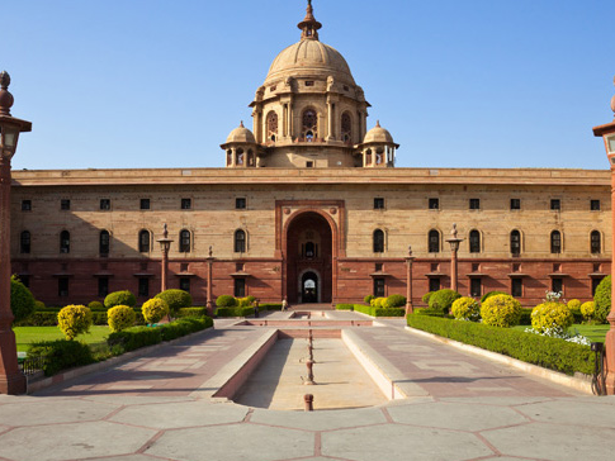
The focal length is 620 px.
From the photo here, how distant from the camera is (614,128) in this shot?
9.61m

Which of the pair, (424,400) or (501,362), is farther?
(501,362)

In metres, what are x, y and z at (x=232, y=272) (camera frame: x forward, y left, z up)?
(40.11, 4.81, -2.73)

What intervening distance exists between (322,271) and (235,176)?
391 inches

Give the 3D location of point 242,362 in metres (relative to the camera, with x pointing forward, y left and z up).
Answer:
(12.79, 1.33, -2.72)

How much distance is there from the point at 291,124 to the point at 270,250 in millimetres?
13322

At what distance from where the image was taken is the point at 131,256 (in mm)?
40360

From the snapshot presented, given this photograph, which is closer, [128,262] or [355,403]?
[355,403]

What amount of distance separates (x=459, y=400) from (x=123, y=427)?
4.41 metres

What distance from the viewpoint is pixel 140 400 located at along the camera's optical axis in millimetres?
8592

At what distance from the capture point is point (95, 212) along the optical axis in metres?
40.8

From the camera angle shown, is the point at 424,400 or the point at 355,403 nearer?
the point at 424,400

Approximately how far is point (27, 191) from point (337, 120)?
23.5 meters

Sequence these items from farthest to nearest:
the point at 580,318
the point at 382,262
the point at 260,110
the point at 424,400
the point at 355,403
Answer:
the point at 260,110 > the point at 382,262 > the point at 580,318 > the point at 355,403 > the point at 424,400

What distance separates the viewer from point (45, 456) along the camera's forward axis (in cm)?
572

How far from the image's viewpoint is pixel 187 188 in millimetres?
40687

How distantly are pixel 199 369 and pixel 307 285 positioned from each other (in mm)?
50522

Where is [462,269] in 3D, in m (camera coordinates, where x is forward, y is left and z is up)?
(40.39, -9.99, -2.50)

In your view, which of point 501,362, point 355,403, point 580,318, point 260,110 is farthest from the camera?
point 260,110

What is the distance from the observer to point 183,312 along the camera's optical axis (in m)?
27.1

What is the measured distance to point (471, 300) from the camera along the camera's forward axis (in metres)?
21.6

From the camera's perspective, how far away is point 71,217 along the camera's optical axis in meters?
41.0

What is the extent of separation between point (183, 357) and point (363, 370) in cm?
411
